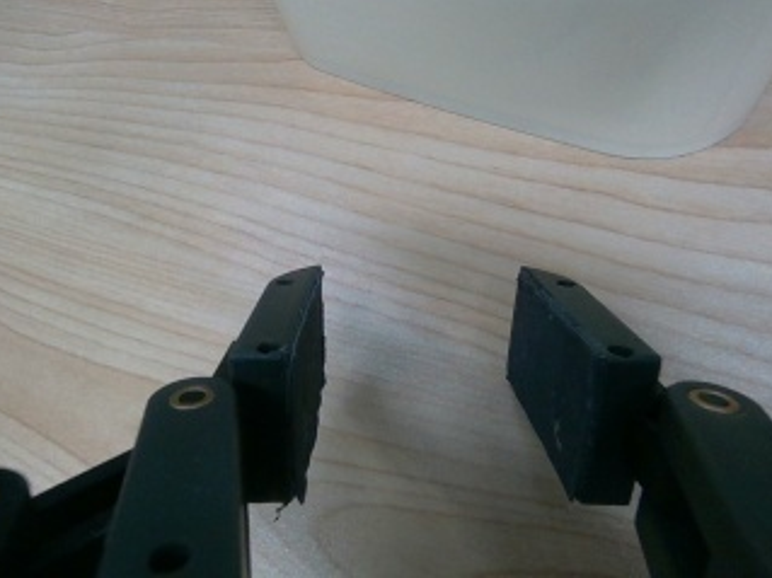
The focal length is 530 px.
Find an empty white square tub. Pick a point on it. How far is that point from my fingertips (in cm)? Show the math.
Where the fingertips would meet: pixel (408, 318), depth ≈ 11.2 cm
Empty white square tub: pixel (531, 59), depth ≈ 12.0 cm
Forward = object depth − fingertip depth = 12.0 − 11.2 = 0.8 cm
Right of the fingertips ≈ 2.9 cm
Down from the fingertips ≈ -5.9 cm
Distance = √(forward² + right² + down²) = √(0.8² + 2.9² + (-5.9)²) = 6.6 cm
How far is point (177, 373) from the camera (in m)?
0.13
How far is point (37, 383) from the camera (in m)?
0.14
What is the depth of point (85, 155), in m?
0.18
